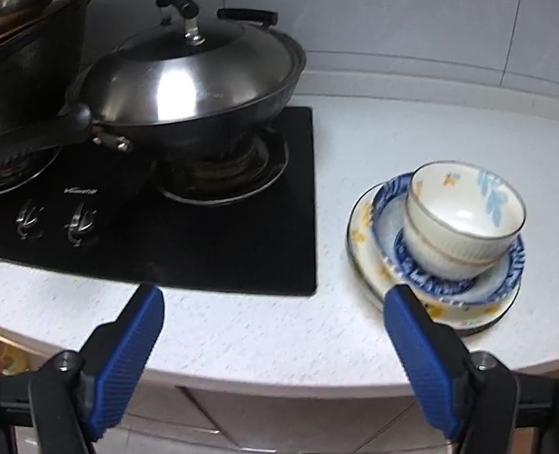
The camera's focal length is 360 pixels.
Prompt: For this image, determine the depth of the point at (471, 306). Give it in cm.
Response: Close to 25.5 cm.

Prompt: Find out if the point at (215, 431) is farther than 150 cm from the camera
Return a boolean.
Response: False

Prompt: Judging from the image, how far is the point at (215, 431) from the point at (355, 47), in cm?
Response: Around 76.3 cm.

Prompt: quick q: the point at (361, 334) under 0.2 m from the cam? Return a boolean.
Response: False

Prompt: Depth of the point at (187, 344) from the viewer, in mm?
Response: Maybe 321 mm.

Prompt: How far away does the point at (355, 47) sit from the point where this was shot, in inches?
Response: I'd estimate 23.2 in.

